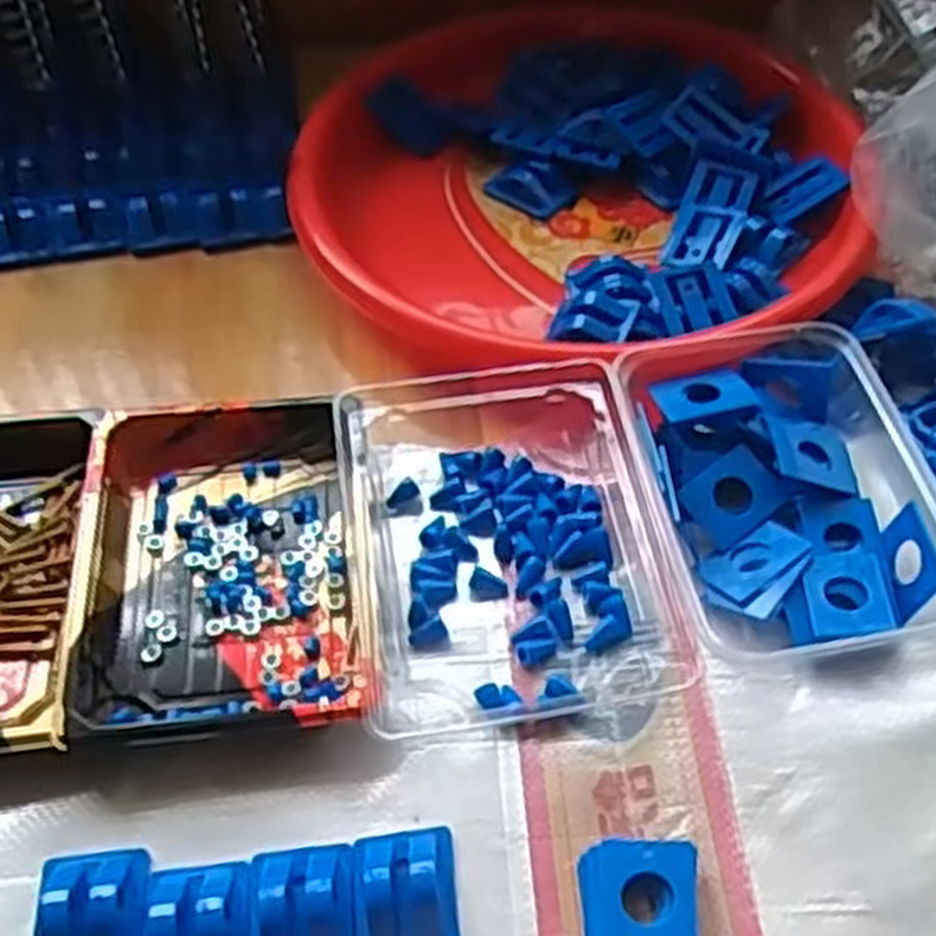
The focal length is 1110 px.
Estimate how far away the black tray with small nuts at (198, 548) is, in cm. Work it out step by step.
Opposite edges: (211, 407), (211, 728)
True size ≈ 12.7 cm
Size in the image = 728 - 407 = 321 px
Depth = focal length · true size / size in the image = 1110 · 12.7 / 321 = 43.9 cm
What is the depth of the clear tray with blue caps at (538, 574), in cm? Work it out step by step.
Opposite edges: (509, 370), (509, 729)
True size ≈ 14.6 cm
Size in the image = 729 - 370 = 359 px
Depth = focal length · true size / size in the image = 1110 · 14.6 / 359 = 45.1 cm
